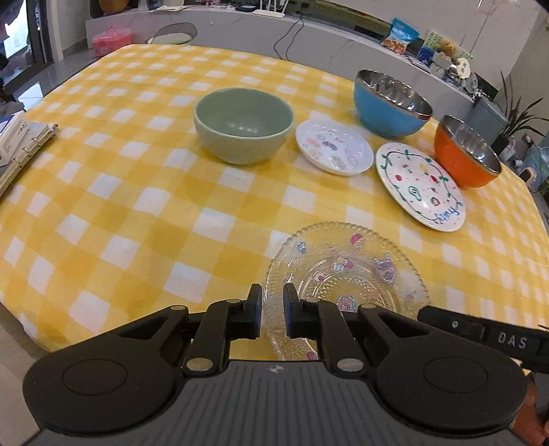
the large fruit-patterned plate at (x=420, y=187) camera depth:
27.4 cm
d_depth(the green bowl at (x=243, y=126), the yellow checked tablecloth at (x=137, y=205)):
6.2 cm
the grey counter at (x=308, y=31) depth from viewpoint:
112.6 cm
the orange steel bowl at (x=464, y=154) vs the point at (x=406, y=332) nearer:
the point at (x=406, y=332)
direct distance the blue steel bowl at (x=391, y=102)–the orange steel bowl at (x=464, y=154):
11.7 cm
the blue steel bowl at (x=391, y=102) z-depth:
26.4 cm
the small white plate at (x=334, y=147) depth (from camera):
28.2 cm
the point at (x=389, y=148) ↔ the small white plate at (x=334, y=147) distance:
7.7 cm
